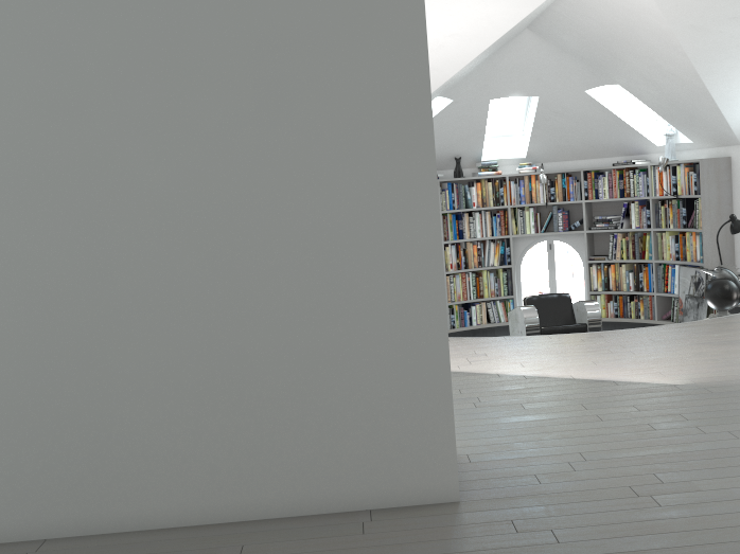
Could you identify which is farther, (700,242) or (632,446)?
(700,242)

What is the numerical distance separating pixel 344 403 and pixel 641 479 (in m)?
1.29

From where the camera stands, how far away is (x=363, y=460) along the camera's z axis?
3777 mm

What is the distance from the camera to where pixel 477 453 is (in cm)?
445

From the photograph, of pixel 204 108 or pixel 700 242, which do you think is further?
pixel 700 242

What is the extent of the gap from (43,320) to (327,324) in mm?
1098

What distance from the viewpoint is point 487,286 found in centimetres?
1193

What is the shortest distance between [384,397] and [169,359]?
0.86 m

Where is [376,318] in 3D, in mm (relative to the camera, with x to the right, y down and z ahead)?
(28, 164, 3726)

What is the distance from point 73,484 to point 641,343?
451 centimetres

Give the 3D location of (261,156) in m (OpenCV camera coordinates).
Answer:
(-0.42, -0.47, 3.66)

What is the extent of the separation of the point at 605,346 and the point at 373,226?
12.2ft

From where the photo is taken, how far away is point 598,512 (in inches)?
140

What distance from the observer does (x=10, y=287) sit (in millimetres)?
3687

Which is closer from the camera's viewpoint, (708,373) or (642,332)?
(708,373)

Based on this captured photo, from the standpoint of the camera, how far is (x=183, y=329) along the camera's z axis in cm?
371

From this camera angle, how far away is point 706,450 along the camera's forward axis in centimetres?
419

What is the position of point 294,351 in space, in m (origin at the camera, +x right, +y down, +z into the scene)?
(-0.30, 0.29, 3.73)

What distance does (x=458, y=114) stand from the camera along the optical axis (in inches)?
431

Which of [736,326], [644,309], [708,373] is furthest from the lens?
[644,309]

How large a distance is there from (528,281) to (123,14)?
3347cm

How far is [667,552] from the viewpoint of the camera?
311 cm

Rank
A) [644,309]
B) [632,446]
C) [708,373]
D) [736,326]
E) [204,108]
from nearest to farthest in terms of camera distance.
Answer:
[204,108] → [632,446] → [708,373] → [736,326] → [644,309]
